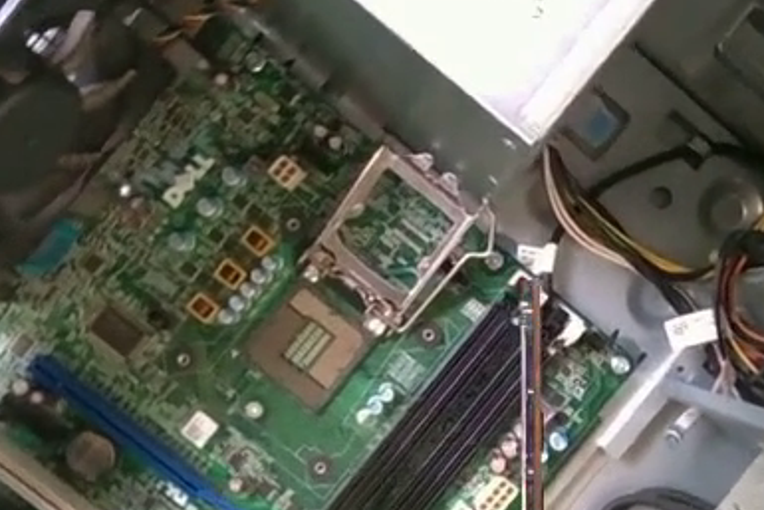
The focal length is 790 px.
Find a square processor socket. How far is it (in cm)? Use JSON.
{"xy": [310, 344], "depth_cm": 33.9}
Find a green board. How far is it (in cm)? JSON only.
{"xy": [161, 288], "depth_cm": 33.4}
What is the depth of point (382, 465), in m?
0.339
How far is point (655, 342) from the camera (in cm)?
35.7
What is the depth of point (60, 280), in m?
0.332
